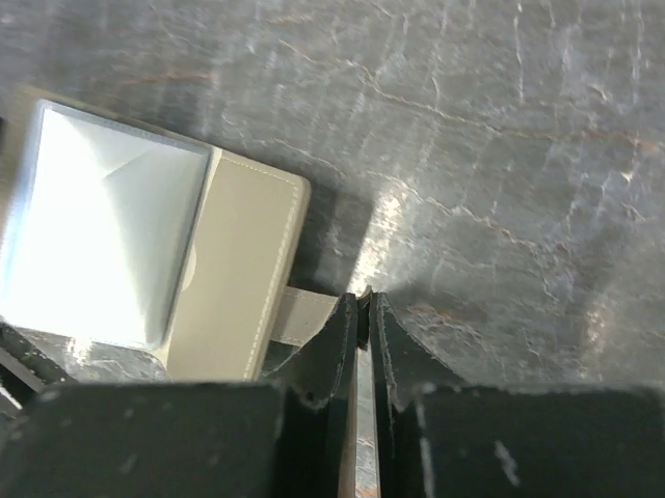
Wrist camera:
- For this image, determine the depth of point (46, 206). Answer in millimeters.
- 185mm
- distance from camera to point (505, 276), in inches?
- 6.0in
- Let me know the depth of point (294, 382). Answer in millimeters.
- 78mm
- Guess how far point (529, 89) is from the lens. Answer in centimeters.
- 14.9cm
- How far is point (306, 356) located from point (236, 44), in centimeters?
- 16.4cm
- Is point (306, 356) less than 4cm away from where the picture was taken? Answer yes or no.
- No
